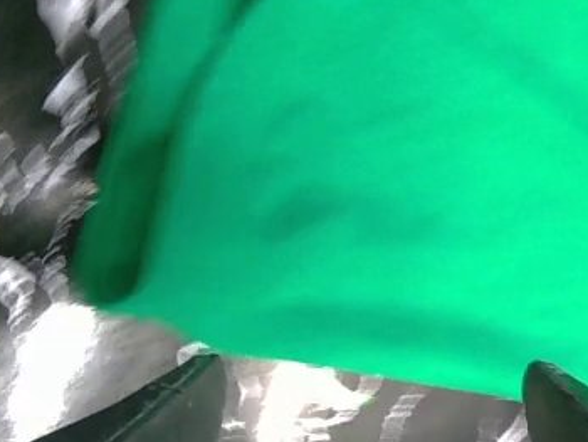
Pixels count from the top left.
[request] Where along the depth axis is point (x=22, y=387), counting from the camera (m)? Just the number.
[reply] 0.185
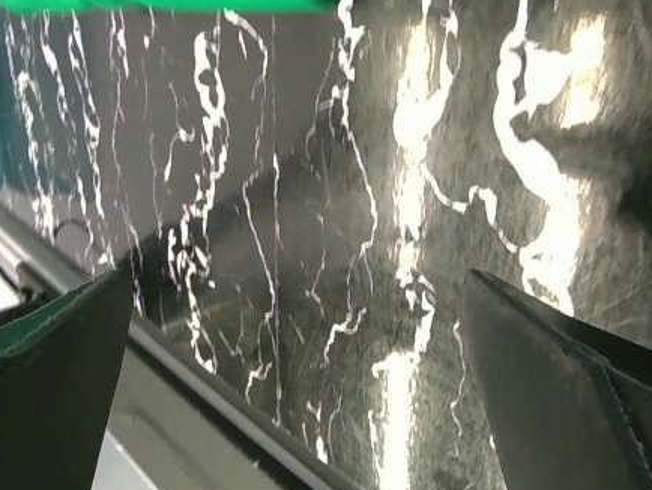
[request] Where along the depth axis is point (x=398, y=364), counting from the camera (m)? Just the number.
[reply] 0.243
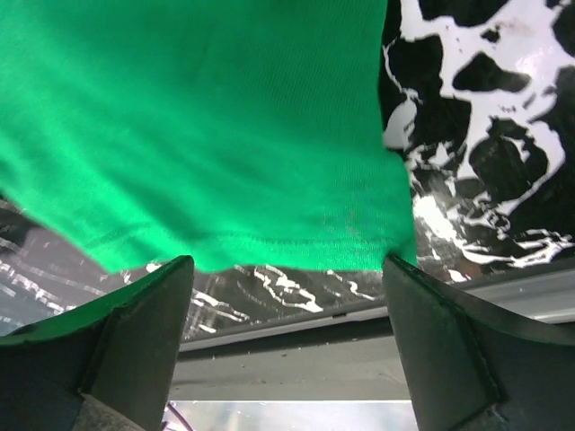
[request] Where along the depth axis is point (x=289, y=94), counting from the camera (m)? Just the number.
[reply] 0.099
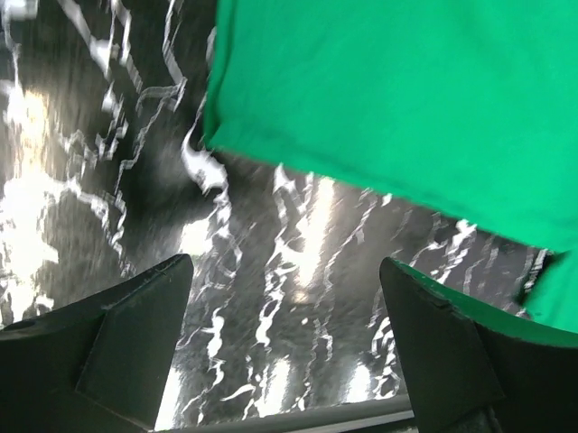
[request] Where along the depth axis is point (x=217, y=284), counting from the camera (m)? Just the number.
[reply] 0.215
